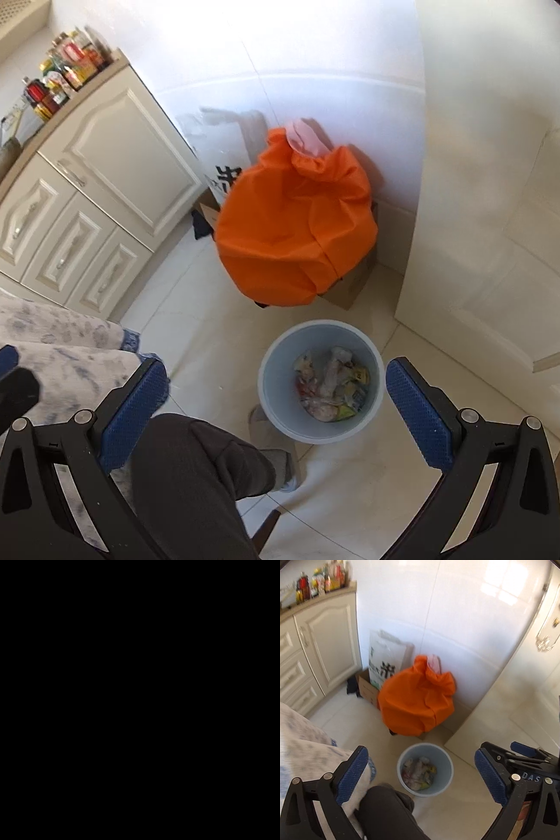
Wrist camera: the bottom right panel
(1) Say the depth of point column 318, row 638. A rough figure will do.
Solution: 0.57 metres
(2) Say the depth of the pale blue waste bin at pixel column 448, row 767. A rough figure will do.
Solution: 0.55 metres
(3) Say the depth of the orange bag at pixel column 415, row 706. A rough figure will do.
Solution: 0.60 metres
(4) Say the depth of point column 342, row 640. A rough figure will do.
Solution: 0.75 metres
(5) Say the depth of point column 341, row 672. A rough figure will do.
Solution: 0.90 metres
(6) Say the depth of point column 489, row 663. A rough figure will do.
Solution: 0.49 metres
